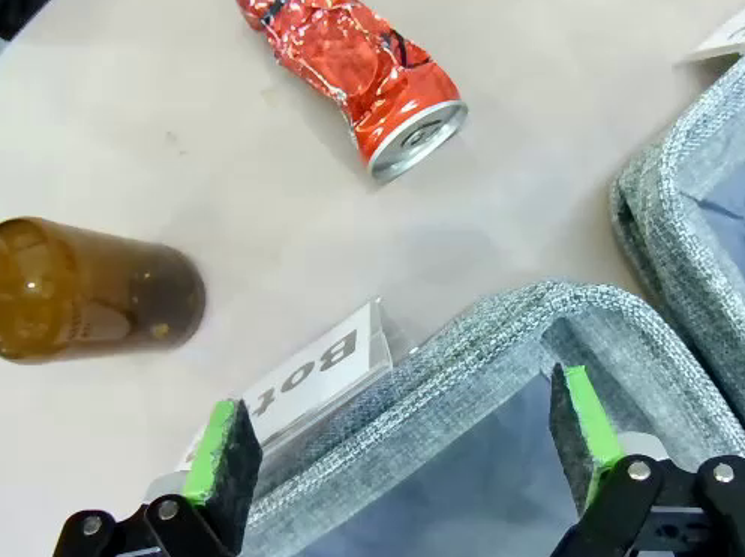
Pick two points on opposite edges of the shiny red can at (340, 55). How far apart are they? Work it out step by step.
True size ≈ 4.4 cm
Endpoints: (307, 83), (385, 19)
Size in the image = sqrt((385 - 307)^2 + (83 - 19)^2) = 101 px
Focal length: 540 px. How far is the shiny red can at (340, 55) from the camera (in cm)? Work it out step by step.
Distance = focal length * true size / size in the image = 540 * 4.4 / 101 = 23.5 cm
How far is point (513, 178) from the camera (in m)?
0.246
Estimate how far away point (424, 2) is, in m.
0.261
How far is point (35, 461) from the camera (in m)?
0.273
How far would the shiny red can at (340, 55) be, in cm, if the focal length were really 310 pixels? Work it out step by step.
Distance = focal length * true size / size in the image = 310 * 4.4 / 101 = 13.5 cm
